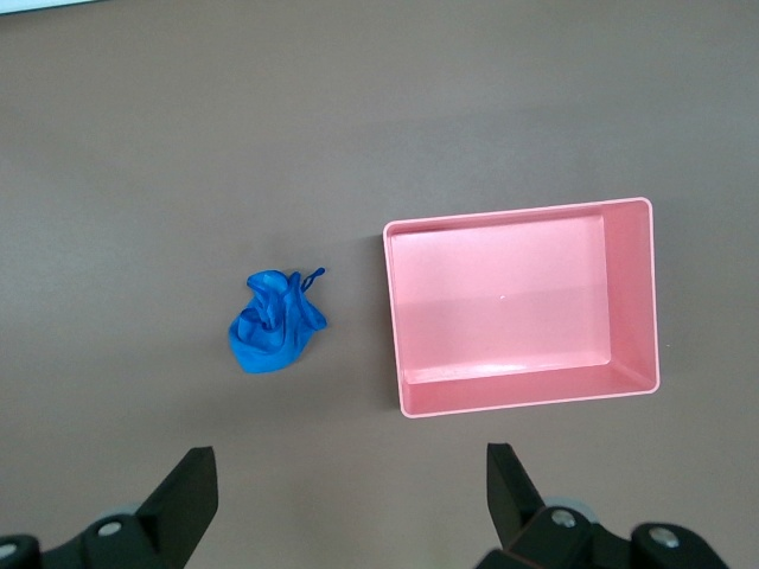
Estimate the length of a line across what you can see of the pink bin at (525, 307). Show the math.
Actual size ≈ 33.0 cm
Edges: (393, 320), (653, 295)
Size in pixels = sqrt((653 - 393)^2 + (320 - 295)^2) = 261 px
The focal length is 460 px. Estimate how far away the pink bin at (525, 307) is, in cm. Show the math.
Depth = focal length * actual size / size in pixels = 460 * 33.0 / 261 = 58.2 cm
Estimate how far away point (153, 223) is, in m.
0.633
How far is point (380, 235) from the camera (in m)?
0.635
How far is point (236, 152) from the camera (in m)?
0.624
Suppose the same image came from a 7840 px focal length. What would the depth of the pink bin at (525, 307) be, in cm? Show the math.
Depth = focal length * actual size / size in pixels = 7840 * 33.0 / 261 = 991.3 cm
